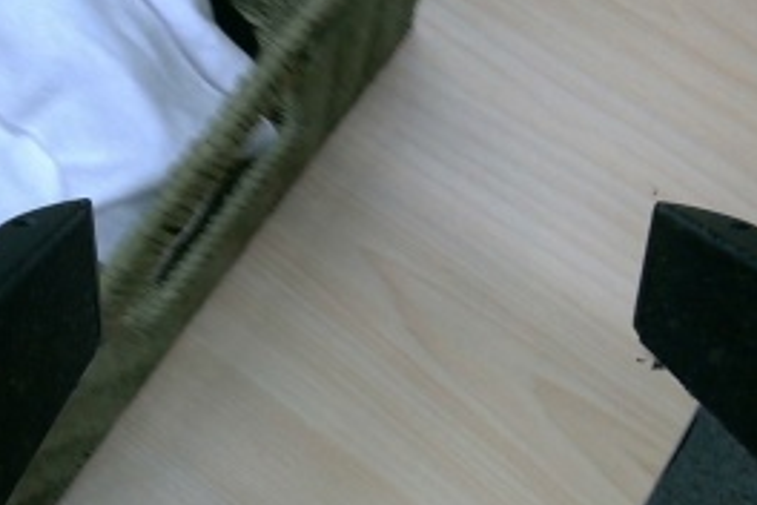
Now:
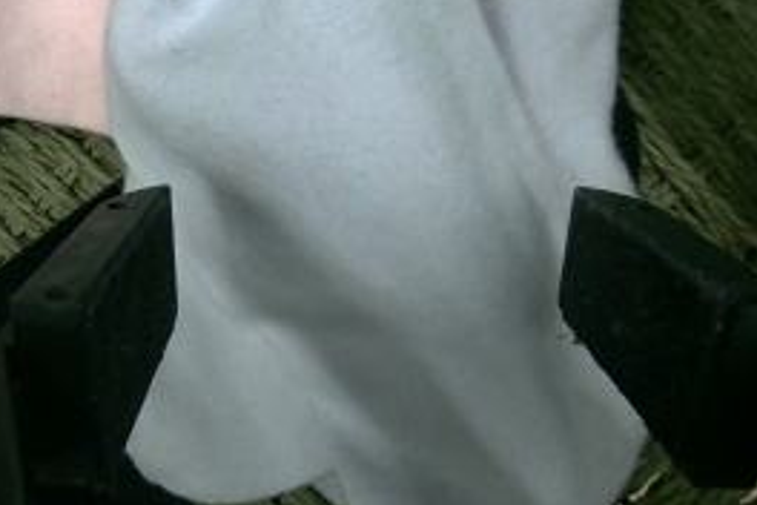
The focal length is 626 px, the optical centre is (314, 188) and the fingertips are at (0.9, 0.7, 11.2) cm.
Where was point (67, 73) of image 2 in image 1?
out of view
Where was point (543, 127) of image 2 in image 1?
[157, 8]
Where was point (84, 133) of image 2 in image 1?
out of view
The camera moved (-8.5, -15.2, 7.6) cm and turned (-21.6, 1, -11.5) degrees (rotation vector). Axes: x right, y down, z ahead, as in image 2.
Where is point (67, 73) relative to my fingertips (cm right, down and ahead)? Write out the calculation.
Same point in image 1: out of view, so can't triangulate
Estimated depth: about 13.7 cm
Right of the camera = (x - centre x) * depth / focal length = (67 - 314) * 13.7 / 626 = -5.4 cm
Down from the camera = (y - centre y) * depth / focal length = (73 - 188) * 13.7 / 626 = -2.5 cm
From the fingertips = (right, down, depth) - fingertips = (-5.4, -2.5, 13.7) - (0.9, 0.7, 11.2) = (-6.3, -3.2, 2.5) cm
Between the fingers? no
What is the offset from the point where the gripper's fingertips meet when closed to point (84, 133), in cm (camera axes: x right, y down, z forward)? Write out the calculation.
Same point in image 1: out of view, so can't triangulate
Estimated depth: about 15.4 cm
Right of the camera = (x - centre x) * depth / focal length = (84 - 314) * 15.4 / 626 = -5.7 cm
Down from the camera = (y - centre y) * depth / focal length = (133 - 188) * 15.4 / 626 = -1.4 cm
From the fingertips = (right, down, depth) - fingertips = (-5.7, -1.4, 15.4) - (0.9, 0.7, 11.2) = (-6.6, -2.1, 4.2) cm
Between the fingers? no
